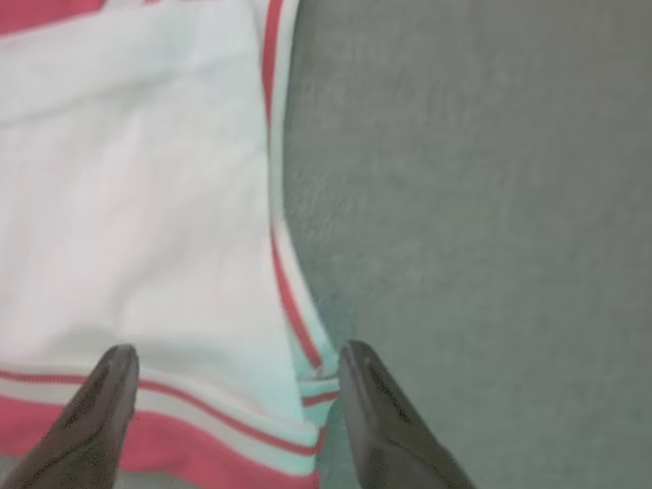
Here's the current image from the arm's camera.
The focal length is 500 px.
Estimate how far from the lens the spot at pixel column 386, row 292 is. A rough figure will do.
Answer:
about 16cm
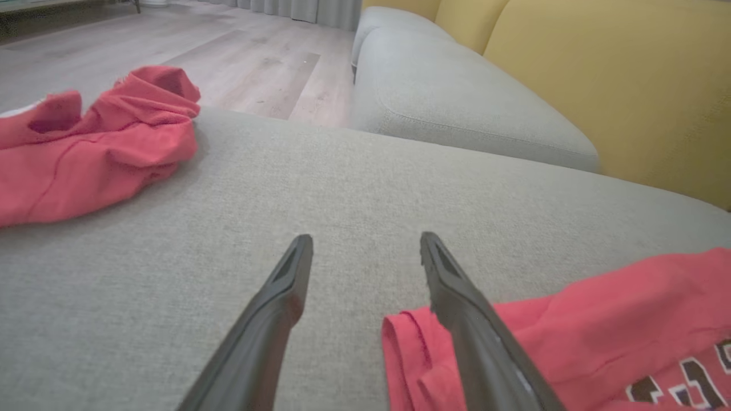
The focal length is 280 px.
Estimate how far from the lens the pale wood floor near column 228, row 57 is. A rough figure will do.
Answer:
about 167cm
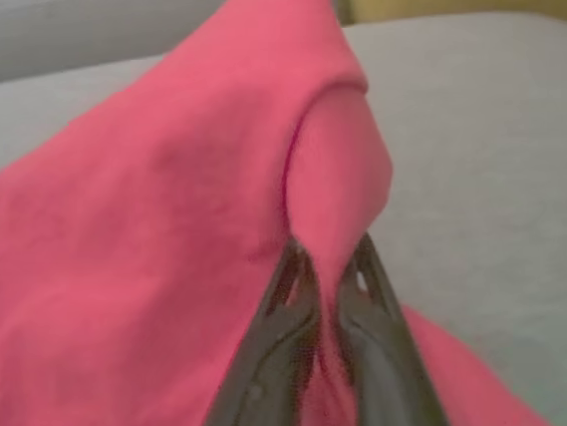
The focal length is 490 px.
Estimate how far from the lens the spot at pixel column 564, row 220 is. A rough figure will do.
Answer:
about 20cm
